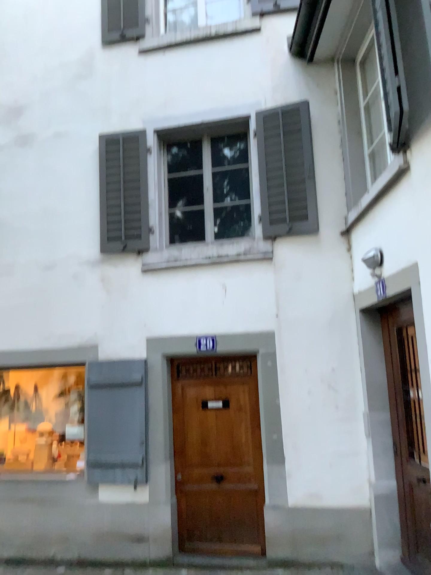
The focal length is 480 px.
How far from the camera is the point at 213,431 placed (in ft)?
16.1

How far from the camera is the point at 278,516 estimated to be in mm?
4500

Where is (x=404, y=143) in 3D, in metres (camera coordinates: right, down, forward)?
(1.25, -0.91, 3.18)

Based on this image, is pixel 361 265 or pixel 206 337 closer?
pixel 361 265

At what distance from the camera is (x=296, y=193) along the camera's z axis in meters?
4.84

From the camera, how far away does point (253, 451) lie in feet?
15.6

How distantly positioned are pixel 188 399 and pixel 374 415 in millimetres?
1833

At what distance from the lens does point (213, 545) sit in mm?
4648

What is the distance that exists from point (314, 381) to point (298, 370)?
0.18m

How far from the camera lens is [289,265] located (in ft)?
15.7

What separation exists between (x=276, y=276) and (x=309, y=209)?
0.75 m

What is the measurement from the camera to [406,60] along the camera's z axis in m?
3.11

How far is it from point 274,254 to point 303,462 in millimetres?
2014

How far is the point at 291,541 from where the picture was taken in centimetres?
439

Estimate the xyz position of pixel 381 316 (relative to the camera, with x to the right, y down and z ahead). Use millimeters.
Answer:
(1481, 314, 4262)

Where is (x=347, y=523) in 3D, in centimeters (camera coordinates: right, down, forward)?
(118, 215, 427)

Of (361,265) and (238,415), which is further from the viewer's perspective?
(238,415)

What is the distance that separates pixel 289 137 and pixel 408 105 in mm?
1946

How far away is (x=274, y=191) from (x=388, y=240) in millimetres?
1561

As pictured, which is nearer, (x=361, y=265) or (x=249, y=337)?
(x=361, y=265)

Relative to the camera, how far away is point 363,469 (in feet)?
14.3
